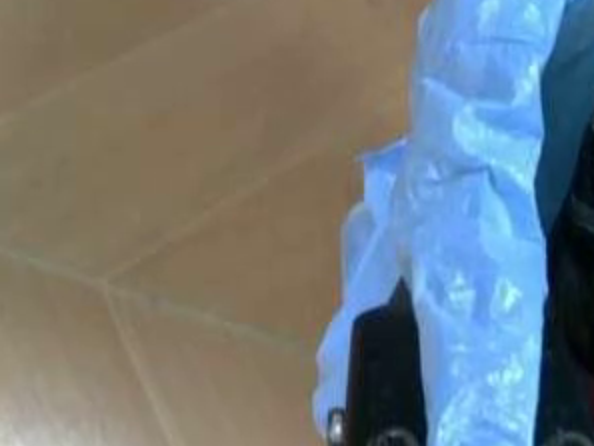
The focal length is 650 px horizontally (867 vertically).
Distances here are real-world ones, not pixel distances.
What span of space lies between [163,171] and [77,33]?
0.126m

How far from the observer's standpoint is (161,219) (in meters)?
0.568

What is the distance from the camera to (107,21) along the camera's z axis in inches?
24.64

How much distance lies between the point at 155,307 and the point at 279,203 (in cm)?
12.5

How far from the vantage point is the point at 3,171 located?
1.857ft

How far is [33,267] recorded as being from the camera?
0.541 meters

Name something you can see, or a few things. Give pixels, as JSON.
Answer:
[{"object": "blue bag", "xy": [477, 269]}]

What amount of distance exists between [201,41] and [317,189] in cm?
15.2

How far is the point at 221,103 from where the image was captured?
0.613m

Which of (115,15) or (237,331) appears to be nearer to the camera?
(237,331)

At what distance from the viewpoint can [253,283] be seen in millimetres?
557

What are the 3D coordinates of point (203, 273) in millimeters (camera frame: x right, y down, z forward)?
(-76, 32, 556)

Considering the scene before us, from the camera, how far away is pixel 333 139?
2.013ft

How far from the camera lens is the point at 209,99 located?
612mm

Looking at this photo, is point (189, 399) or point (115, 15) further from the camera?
point (115, 15)

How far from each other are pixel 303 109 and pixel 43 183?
0.226m

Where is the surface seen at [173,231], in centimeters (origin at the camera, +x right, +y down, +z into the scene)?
(-10.1, 0.6, 56.5)
